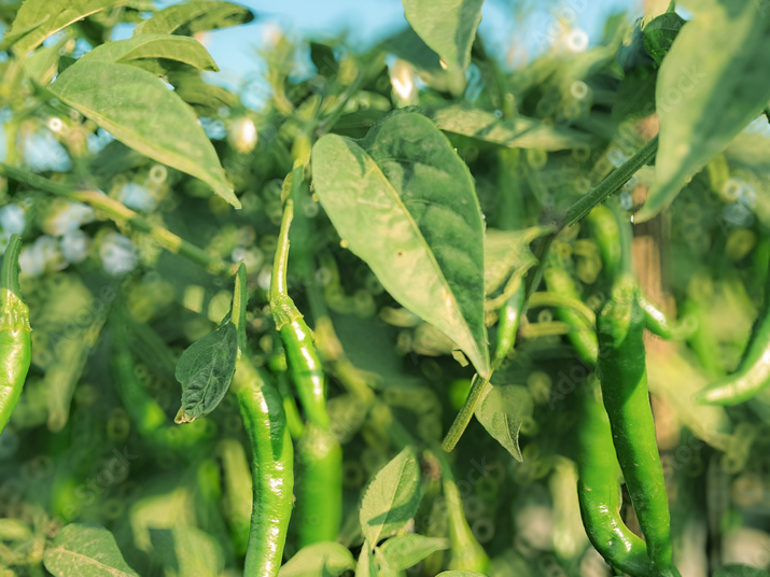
So how far away from us is the long slender chili pepper at 633,414 in this picture (millimeters)? Tell me briefly. -> Somewhere near 331 mm.
Estimate the depth separation of the hanging chili pepper at 1,366 relative to the large green leaf at 411,222. Report lengths in millimeters. Tell me briefly. -> My estimate is 84 mm.
How far into the scene is point 444,190, counting from the camera (millimeters)? Tell me briefly. -> The camera is 267 mm from point 444,190.
What's the depth to point 17,350 (millimeters)? Tell me briefly. -> That's 352 mm.
